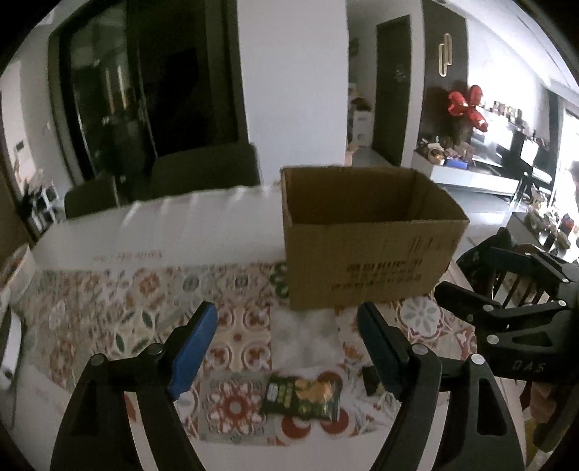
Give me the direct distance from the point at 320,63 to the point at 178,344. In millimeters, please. 1352 millimeters.
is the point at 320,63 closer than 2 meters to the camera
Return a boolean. True
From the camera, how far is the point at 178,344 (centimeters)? 7.8 centimeters.
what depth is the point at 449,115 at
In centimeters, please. 162.8 centimeters.
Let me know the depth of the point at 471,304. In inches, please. 3.7 inches.
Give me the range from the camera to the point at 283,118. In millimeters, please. 1128 millimeters.
